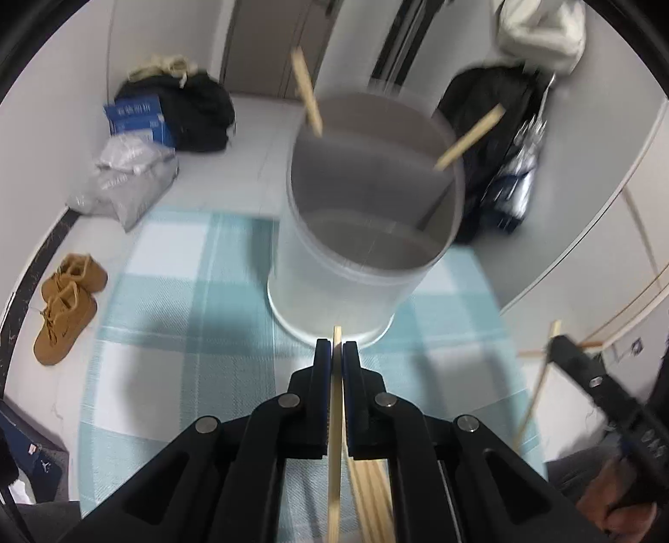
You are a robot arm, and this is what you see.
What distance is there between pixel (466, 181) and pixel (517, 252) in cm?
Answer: 16.1 cm
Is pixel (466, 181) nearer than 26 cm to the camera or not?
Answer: no
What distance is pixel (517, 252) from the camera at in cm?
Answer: 40.2 cm
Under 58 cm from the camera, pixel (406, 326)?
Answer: yes
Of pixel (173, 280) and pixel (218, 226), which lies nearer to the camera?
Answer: pixel (173, 280)
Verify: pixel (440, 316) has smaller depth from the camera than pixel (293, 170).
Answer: no
